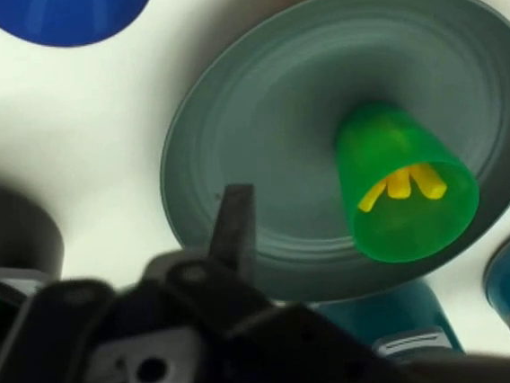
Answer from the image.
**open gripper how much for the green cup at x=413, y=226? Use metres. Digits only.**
0.097

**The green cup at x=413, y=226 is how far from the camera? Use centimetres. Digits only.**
41.3

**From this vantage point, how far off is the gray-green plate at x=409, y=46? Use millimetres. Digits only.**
411

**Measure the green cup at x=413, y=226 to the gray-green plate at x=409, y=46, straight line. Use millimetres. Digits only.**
113

